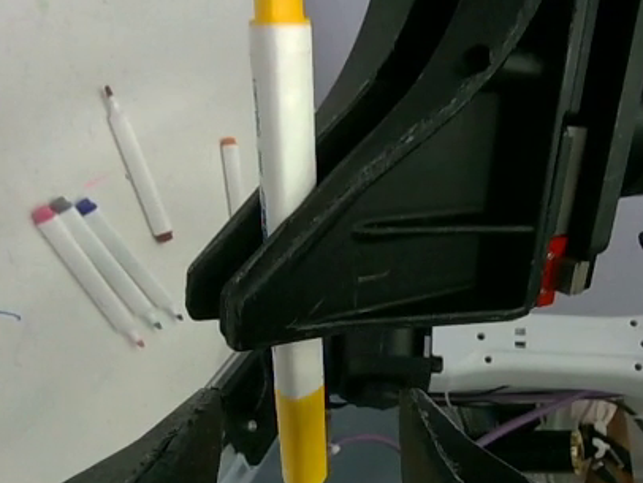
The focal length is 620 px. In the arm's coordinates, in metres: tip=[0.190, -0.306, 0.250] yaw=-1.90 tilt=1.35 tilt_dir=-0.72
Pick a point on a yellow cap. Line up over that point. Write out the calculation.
Yellow cap: pixel (277, 7)
Spot straight below the gripper: (299, 396)
Offset right in the picture ≈ -0.046 m
Offset up in the picture ≈ 0.069 m
Picture right, in the arm's axes = (cos(yaw), sin(yaw)) = (cos(-1.90), sin(-1.90)) = (-0.323, -0.946)
Picture up, in the arm's axes = (-sin(yaw), cos(yaw)) = (0.946, -0.323)
Move = offset right × picture right + offset up × picture up = -0.046 × (-0.323, -0.946) + 0.069 × (0.946, -0.323) = (0.080, 0.021) m
Goal = tip + move = (0.190, -0.306) + (0.080, 0.021) = (0.270, -0.285) m
Distance to move = √(0.080² + 0.021²) = 0.083 m
Lined up to begin with (within 0.02 m)? 0.083 ≥ 0.02, so no
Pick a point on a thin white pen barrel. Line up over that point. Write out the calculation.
Thin white pen barrel: pixel (106, 263)
Spot straight below the gripper: (299, 396)
Offset right in the picture ≈ 0.125 m, after correcting for the viewing angle (in raw pixels, the point is left of the landing spot)
Offset up in the picture ≈ 0.110 m
Picture right, in the arm's axes = (cos(yaw), sin(yaw)) = (cos(-1.90), sin(-1.90)) = (-0.323, -0.946)
Picture up, in the arm's axes = (-sin(yaw), cos(yaw)) = (0.946, -0.323)
Move = offset right × picture right + offset up × picture up = 0.125 × (-0.323, -0.946) + 0.110 × (0.946, -0.323) = (0.064, -0.154) m
Goal = tip + move = (0.190, -0.306) + (0.064, -0.154) = (0.254, -0.460) m
Distance to move = √(0.064² + (-0.154)²) = 0.167 m
Lined up to begin with (within 0.02 m)? 0.167 ≥ 0.02, so no
